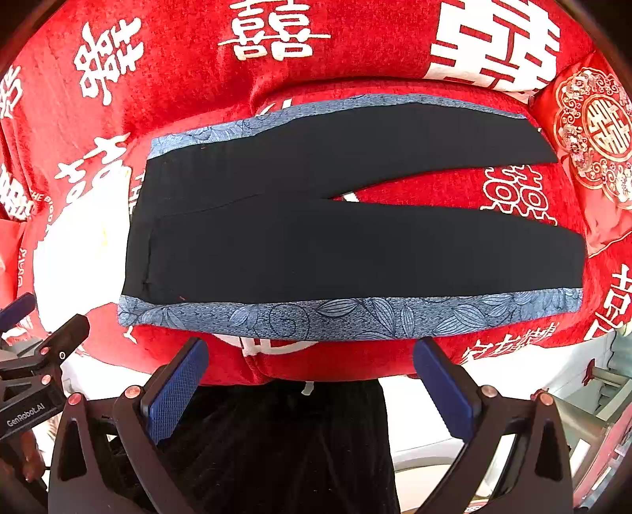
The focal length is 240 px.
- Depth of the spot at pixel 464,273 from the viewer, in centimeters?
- 26.0 cm
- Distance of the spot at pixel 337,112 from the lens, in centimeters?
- 32.7 cm
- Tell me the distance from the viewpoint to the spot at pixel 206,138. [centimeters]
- 35.5 cm
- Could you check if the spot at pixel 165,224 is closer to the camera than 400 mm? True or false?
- true
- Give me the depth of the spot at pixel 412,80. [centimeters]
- 32.5 cm
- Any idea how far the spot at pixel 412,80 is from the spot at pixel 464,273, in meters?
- 0.365 m
